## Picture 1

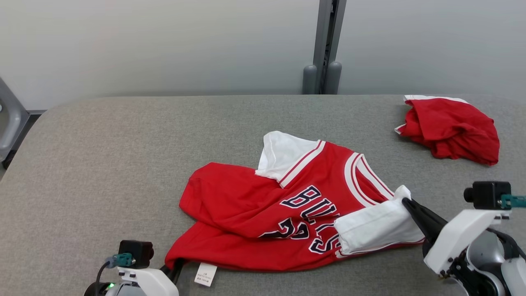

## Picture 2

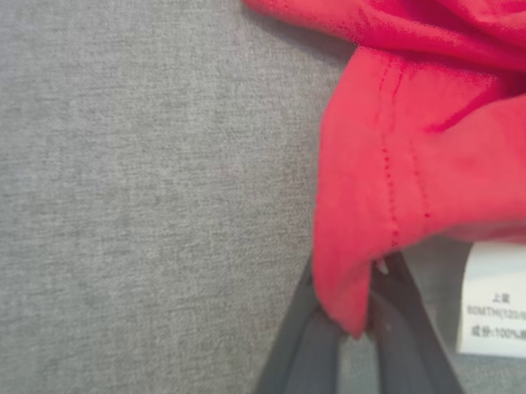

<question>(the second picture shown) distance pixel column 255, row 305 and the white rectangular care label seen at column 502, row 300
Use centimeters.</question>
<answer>They're about 6.8 cm apart.</answer>
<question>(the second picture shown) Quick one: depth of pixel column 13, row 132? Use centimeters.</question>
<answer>Looks like 13.9 cm.</answer>
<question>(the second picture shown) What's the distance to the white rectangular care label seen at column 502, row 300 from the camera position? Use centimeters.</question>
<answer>Depth: 9.8 cm.</answer>
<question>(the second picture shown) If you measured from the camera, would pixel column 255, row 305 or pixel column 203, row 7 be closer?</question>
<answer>Pixel column 255, row 305 is nearer the lens.</answer>
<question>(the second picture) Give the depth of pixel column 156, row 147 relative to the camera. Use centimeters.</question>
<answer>It's roughly 13.7 cm from the lens.</answer>
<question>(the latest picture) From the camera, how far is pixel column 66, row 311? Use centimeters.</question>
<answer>Looks like 12.2 cm.</answer>
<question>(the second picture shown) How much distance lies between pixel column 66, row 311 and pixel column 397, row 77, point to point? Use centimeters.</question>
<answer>~11.6 cm</answer>
